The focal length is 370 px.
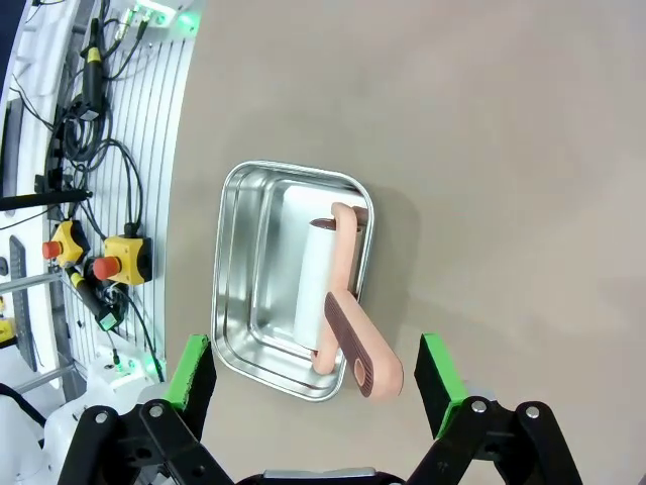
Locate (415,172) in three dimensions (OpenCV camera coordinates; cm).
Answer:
(7.3, -6.1, 28.4)

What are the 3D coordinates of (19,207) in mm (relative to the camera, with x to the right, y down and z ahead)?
(-519, -70, 467)

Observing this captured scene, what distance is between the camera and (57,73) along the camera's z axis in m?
0.620

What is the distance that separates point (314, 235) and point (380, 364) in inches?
5.31

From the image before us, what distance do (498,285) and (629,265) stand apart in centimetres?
12.0

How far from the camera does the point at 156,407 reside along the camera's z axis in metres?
0.090

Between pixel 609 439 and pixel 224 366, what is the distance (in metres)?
0.417

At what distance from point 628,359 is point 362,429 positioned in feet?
0.866

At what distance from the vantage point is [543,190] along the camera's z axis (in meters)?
0.247

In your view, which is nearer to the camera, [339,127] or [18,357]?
[339,127]

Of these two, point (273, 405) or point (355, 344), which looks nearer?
point (355, 344)

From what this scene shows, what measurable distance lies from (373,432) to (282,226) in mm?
221

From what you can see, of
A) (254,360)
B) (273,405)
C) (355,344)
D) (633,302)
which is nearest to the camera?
(355,344)

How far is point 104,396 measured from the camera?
0.561 meters

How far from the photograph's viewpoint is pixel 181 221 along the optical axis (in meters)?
0.382

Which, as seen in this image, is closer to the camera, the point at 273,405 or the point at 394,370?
the point at 394,370

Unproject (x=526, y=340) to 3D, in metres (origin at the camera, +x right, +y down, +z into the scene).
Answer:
(0.168, 0.076, 0.266)

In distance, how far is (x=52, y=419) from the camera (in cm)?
47.2

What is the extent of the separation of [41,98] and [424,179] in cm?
91.4

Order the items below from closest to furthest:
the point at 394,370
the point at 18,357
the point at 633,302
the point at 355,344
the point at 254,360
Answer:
the point at 394,370
the point at 355,344
the point at 633,302
the point at 254,360
the point at 18,357

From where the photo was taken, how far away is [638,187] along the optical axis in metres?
0.212

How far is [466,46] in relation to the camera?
25.1 centimetres

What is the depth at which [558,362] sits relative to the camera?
25.6 centimetres
